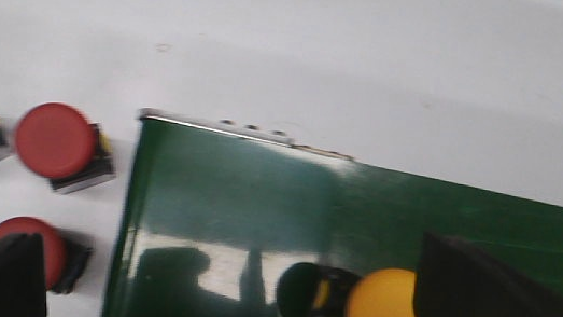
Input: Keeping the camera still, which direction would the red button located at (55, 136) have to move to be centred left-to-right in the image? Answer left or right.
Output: right
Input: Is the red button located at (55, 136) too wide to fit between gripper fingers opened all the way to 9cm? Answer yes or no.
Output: no
